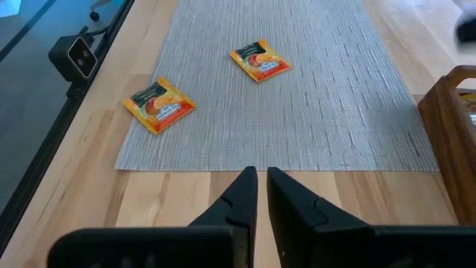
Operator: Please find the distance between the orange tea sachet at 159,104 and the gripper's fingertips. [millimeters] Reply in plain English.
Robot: I'd put it at 240 millimeters.
